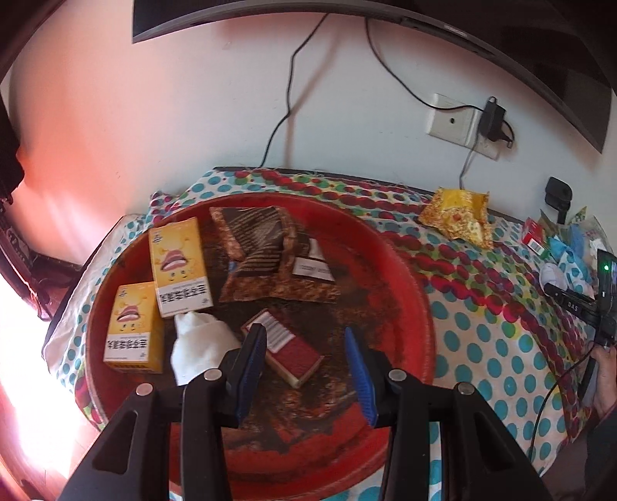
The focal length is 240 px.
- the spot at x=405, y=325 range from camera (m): 0.211
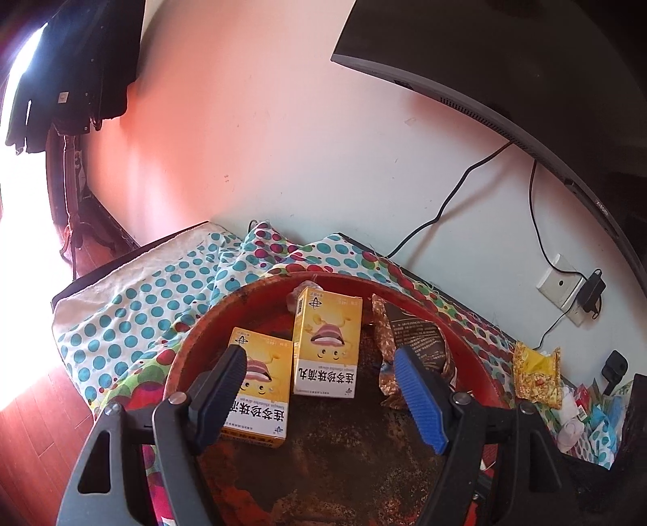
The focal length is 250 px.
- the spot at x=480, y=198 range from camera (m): 0.351
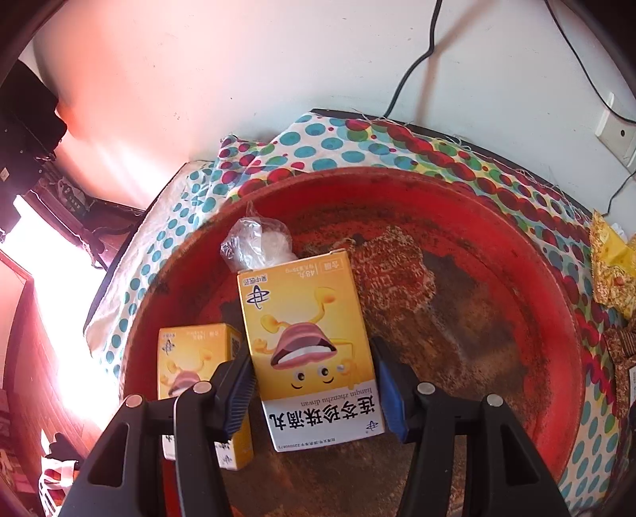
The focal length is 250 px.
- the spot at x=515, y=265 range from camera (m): 0.146
